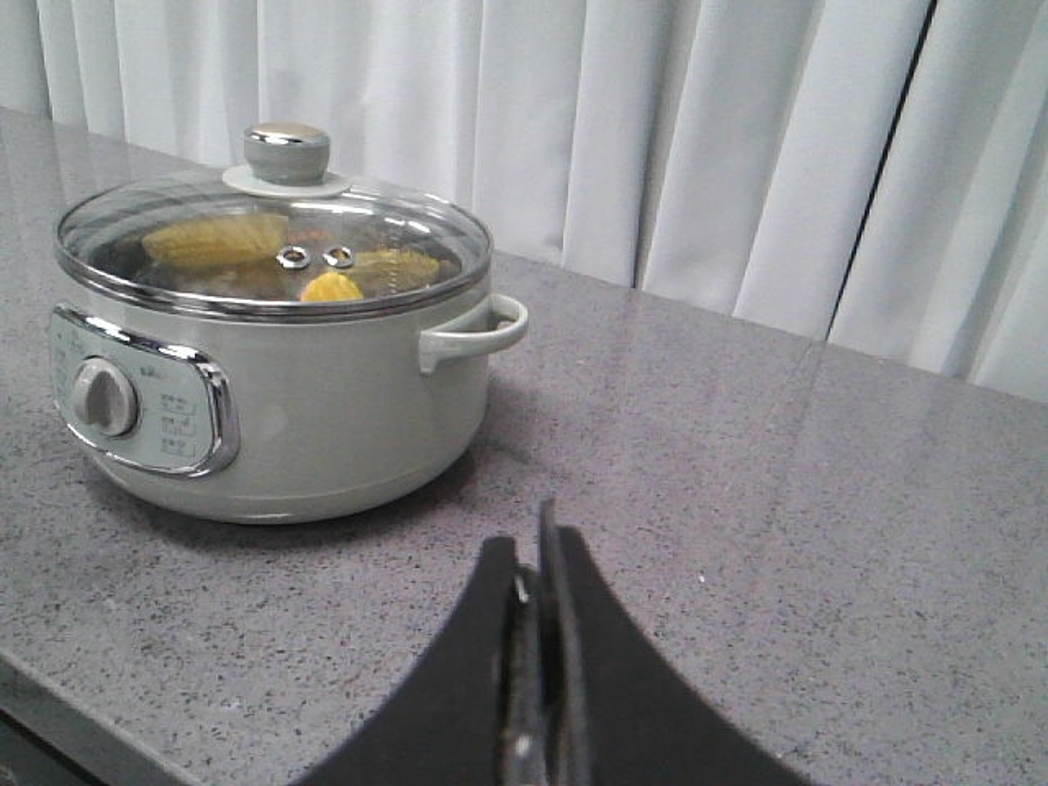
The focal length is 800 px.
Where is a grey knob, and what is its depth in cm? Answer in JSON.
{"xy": [285, 154], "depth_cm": 44.4}
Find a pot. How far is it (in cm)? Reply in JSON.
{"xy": [279, 328], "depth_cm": 37.2}
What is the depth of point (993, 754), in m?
0.365
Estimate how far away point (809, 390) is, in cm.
67.8
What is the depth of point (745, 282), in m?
0.795
